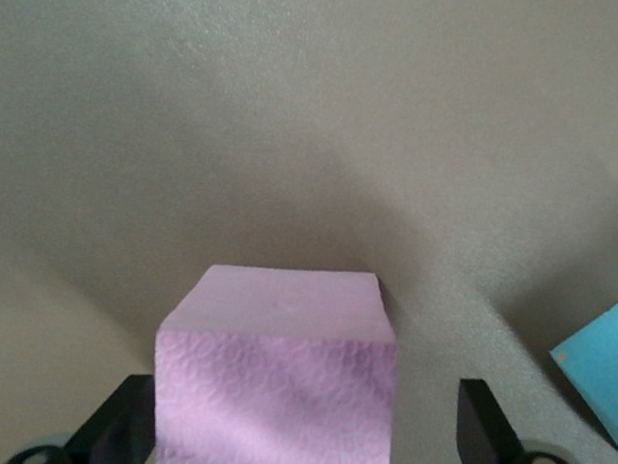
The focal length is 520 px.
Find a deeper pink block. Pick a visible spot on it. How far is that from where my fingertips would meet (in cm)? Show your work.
Where the fingertips would meet: pixel (307, 404), depth ≈ 16.4 cm
Deeper pink block: pixel (275, 359), depth ≈ 12.2 cm
Forward = object depth − fingertip depth = 12.2 − 16.4 = -4.2 cm
Right of the fingertips ≈ -0.5 cm
Down from the fingertips ≈ -2.7 cm
Total distance = √(forward² + right² + down²) = √((-4.2)² + (-0.5)² + (-2.7)²) = 5.0 cm
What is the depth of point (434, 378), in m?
0.194
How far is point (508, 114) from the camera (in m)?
0.180
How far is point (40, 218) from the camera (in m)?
0.183
